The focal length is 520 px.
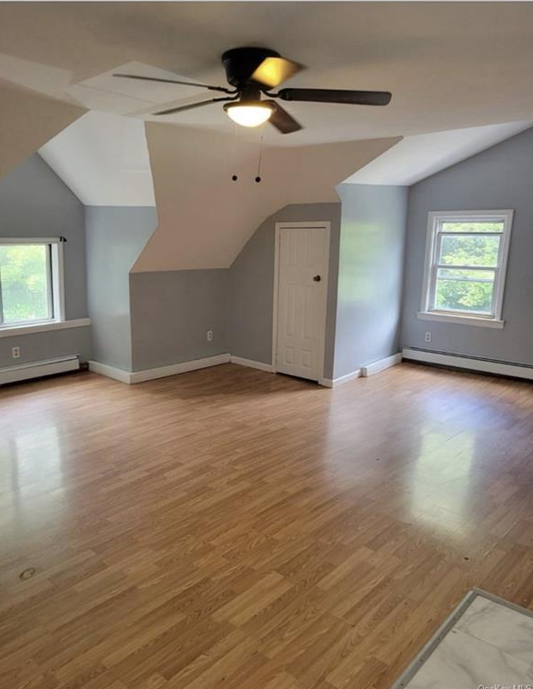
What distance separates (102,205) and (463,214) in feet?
13.4

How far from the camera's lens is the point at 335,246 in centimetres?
549

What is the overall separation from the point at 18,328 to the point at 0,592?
140 inches

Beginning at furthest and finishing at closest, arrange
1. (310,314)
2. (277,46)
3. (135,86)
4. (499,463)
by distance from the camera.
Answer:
(310,314) > (499,463) > (135,86) > (277,46)

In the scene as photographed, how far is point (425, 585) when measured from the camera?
2.55m

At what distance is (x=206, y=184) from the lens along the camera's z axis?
4.95 m

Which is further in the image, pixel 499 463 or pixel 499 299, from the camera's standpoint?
pixel 499 299

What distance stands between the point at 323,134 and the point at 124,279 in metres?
2.54

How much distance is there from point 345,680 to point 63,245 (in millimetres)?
5075

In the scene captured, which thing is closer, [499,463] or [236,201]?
[499,463]

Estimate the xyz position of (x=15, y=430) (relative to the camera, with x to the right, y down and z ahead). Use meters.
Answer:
(-2.07, 0.71, 4.32)

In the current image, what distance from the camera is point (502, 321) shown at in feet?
19.9

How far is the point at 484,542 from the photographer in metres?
2.92

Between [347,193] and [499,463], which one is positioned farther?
[347,193]

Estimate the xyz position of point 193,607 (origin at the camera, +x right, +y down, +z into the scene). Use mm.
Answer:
(-333, 1198, 2374)

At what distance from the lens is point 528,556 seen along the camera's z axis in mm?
2793

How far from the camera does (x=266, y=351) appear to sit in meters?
6.32

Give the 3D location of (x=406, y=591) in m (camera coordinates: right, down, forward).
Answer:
(0.67, 1.19, 2.51)

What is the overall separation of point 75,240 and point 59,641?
4.54m

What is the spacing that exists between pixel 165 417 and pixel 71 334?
6.38 ft

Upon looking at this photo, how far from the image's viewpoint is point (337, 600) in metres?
2.44

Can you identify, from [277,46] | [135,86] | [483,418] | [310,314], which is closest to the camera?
[277,46]

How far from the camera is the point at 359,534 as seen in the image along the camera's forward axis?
297 cm
